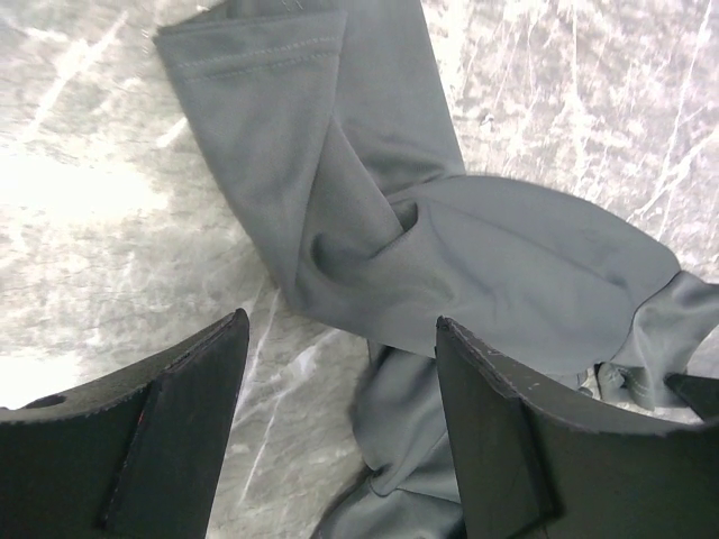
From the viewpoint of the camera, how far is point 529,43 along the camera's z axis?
297 millimetres

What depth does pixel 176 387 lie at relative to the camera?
3.69 inches

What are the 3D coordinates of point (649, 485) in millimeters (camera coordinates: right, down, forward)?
(31, 23, 46)

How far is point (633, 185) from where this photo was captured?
1.175 ft

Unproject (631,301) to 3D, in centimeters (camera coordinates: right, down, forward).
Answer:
(21.2, 2.3, 33.7)

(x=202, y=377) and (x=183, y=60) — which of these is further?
(x=183, y=60)

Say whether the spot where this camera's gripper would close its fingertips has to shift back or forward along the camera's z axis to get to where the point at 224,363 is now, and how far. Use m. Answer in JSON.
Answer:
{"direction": "back", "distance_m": 0.024}

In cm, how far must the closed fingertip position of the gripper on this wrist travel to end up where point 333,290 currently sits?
7.9

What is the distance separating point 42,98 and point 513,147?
0.868ft

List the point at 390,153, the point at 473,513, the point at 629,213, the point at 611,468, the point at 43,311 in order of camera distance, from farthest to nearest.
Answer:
the point at 629,213 → the point at 390,153 → the point at 43,311 → the point at 473,513 → the point at 611,468

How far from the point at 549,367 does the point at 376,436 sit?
0.126 meters

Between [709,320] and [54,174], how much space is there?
47.9cm

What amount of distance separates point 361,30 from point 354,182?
8.8 cm

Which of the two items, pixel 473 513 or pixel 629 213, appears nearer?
pixel 473 513

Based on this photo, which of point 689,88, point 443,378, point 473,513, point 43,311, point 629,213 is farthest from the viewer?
point 689,88

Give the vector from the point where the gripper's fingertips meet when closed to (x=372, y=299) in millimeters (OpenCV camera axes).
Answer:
(13, -4, 74)

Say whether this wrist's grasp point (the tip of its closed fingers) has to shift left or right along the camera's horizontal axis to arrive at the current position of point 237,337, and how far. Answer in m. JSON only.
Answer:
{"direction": "left", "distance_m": 0.032}

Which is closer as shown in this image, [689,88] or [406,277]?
[406,277]

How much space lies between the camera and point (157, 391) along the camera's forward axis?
0.280ft

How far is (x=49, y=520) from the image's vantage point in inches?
2.39

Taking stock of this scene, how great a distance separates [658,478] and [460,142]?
0.256 meters

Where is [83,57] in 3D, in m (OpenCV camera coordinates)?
(-0.117, -0.092, 0.186)

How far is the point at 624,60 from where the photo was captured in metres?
0.342

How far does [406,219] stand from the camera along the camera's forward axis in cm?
23.5

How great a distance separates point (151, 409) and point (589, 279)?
11.75 inches

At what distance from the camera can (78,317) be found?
19.2cm

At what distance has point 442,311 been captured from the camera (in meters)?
0.227
